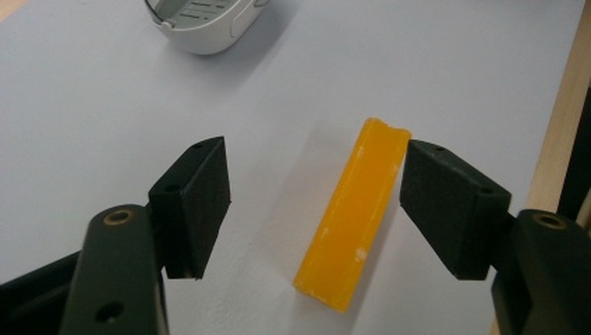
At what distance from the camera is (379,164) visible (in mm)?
167

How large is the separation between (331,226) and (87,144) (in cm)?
21.6

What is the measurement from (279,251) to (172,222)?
0.467ft

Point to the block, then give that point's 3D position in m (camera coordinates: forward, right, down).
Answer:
(356, 212), at (0.156, 0.032, 0.024)

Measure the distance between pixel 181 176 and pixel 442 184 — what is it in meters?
0.073

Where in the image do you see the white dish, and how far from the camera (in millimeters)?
(202, 23), 240 millimeters

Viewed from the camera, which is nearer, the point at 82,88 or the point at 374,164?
the point at 374,164

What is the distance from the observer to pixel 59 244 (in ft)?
0.703

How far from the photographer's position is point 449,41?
285 mm

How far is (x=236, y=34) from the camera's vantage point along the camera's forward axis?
0.253 meters

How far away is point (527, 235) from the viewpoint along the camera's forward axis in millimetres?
65

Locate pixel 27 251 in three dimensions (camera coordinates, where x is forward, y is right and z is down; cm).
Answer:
(21.3, -19.0, 6.0)

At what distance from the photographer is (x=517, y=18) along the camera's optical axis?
29.9 centimetres

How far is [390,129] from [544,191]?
14.9 cm

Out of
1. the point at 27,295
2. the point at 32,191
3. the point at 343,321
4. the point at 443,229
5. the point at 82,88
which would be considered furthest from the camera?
the point at 82,88

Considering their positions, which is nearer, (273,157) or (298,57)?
(273,157)

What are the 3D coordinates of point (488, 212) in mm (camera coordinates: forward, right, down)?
(75, 49, 11)

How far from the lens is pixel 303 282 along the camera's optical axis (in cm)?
14.3

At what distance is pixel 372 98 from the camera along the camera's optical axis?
258 mm
